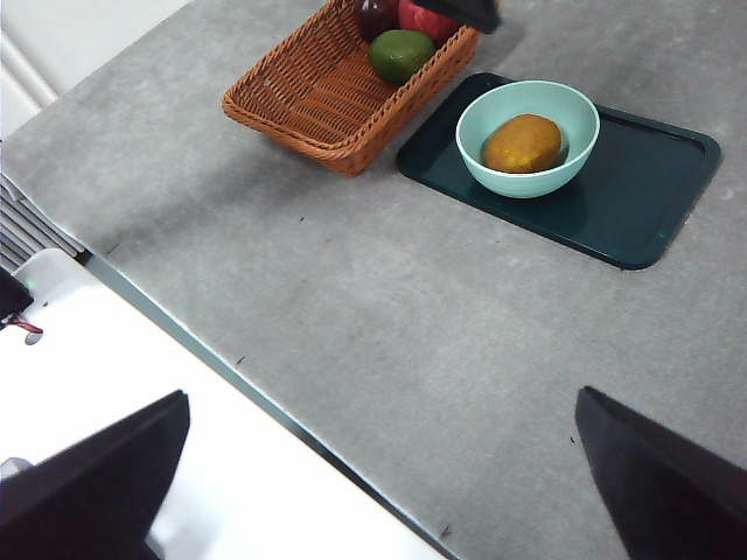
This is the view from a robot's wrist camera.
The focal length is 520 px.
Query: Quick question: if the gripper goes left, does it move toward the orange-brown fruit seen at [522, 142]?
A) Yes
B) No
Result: B
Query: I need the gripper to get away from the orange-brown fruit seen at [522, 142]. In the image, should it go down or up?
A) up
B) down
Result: B
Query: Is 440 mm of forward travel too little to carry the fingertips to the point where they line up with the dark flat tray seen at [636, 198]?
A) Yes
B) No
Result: B
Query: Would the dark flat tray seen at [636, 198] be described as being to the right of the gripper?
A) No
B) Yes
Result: B
